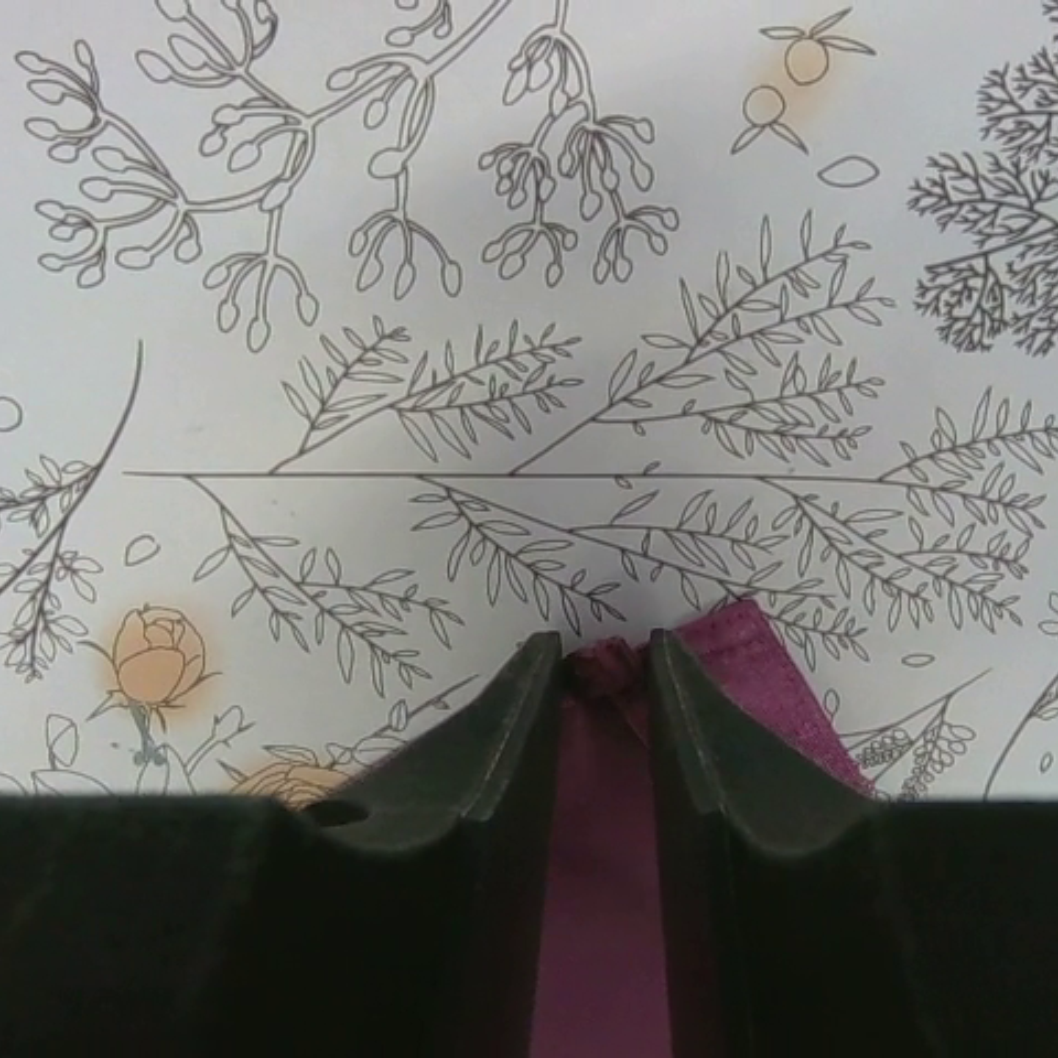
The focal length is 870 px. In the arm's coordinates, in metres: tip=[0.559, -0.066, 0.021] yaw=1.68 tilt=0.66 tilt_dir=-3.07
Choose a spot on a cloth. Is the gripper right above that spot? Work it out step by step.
Cloth: at (602, 1003)
Spot straight below the gripper: (603, 646)
Gap right in the image ≈ 0.000 m
Gap up in the image ≈ -0.076 m
Image right, in the arm's axes = (cos(yaw), sin(yaw)) = (cos(1.68), sin(1.68)) = (-0.109, 0.994)
Image up, in the arm's axes = (-sin(yaw), cos(yaw)) = (-0.994, -0.109)
Move = gap right · image right + gap up · image up = 0.000 · (-0.109, 0.994) + (-0.076) · (-0.994, -0.109) = (0.076, 0.008) m
Goal = tip + move = (0.559, -0.066) + (0.076, 0.008) = (0.635, -0.058) m
Length of the move = √(0.076² + 0.008²) = 0.076 m
Lined up (within 0.02 m)? 0.076 ≥ 0.02, so no
